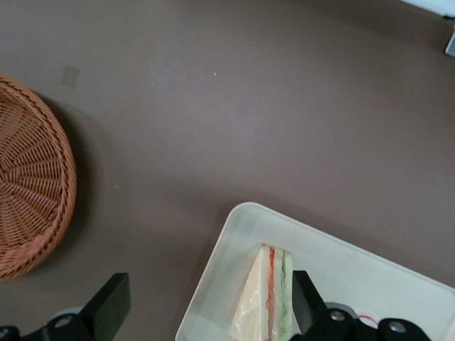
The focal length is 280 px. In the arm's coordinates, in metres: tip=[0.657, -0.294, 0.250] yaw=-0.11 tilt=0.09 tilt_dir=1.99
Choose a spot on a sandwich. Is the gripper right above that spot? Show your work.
Sandwich: at (263, 316)
Spot straight below the gripper: (228, 194)
Error right in the image ≈ 0.046 m
Error up in the image ≈ -0.139 m
Image right, in the arm's axes = (cos(yaw), sin(yaw)) = (cos(-0.11), sin(-0.11)) = (0.994, -0.110)
Image up, in the arm's axes = (-sin(yaw), cos(yaw)) = (0.110, 0.994)
Move = error right × image right + error up × image up = 0.046 × (0.994, -0.110) + (-0.139) × (0.110, 0.994) = (0.030, -0.143) m
Target = tip + move = (0.657, -0.294) + (0.030, -0.143) = (0.687, -0.437) m
Distance to move = √(0.030² + (-0.143)²) = 0.146 m
Lined up (within 0.02 m)? 0.146 ≥ 0.02, so no
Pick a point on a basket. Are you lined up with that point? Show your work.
Basket: at (37, 161)
Spot straight below the gripper: (228, 194)
Error right in the image ≈ -0.284 m
Error up in the image ≈ 0.053 m
Image right, in the arm's axes = (cos(yaw), sin(yaw)) = (cos(-0.11), sin(-0.11)) = (0.994, -0.110)
Image up, in the arm's axes = (-sin(yaw), cos(yaw)) = (0.110, 0.994)
Move = error right × image right + error up × image up = -0.284 × (0.994, -0.110) + 0.053 × (0.110, 0.994) = (-0.276, 0.084) m
Target = tip + move = (0.657, -0.294) + (-0.276, 0.084) = (0.381, -0.210) m
Distance to move = √((-0.276)² + 0.084²) = 0.288 m
Lined up (within 0.02 m)? 0.288 ≥ 0.02, so no
